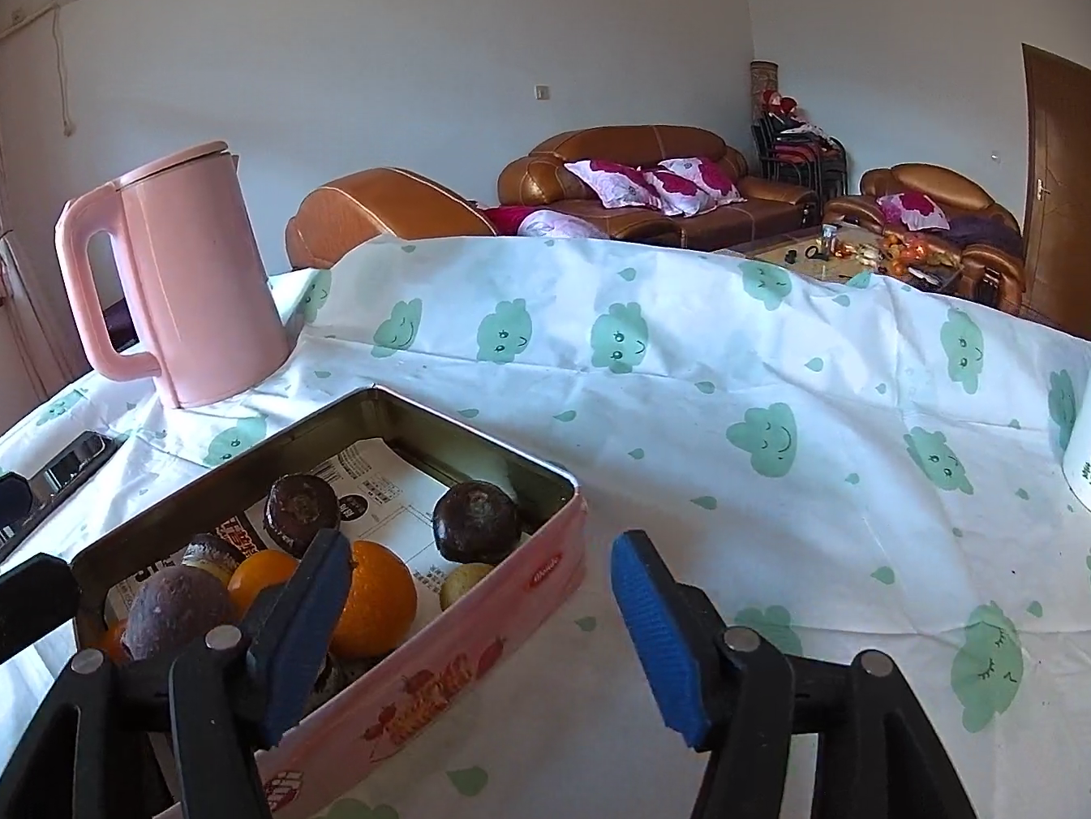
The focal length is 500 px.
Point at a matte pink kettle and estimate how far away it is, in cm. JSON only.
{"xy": [191, 269], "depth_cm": 34.6}
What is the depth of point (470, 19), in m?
2.10
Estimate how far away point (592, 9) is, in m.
2.37
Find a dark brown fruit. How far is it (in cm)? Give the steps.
Pixel: (474, 518)
Endpoints: (433, 523), (519, 523)
Apparent size = 519 - 433 = 86 px
True size ≈ 3.7 cm
Distance from the camera = focal length · true size / apparent size = 500 · 3.7 / 86 = 21.5 cm
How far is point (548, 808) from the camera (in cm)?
12.0
